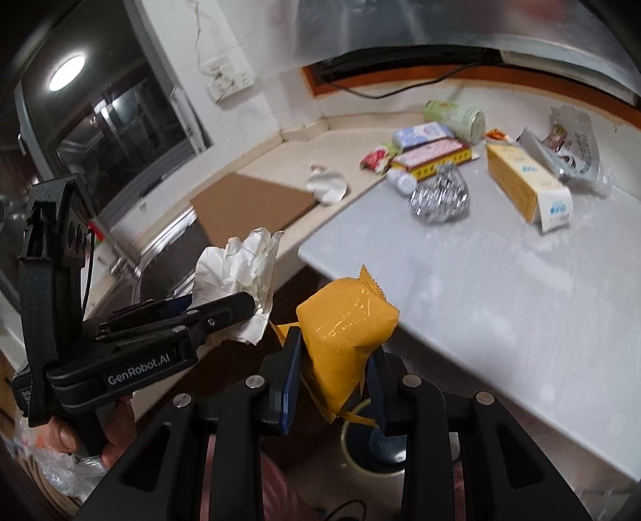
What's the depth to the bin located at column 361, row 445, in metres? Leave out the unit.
0.660
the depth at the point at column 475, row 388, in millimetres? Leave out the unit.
134
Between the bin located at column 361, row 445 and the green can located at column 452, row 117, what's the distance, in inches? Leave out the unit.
34.9
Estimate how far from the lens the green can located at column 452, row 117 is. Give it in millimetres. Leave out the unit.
316
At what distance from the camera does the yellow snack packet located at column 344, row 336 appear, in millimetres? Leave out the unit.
94
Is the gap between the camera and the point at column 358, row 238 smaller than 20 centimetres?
No.
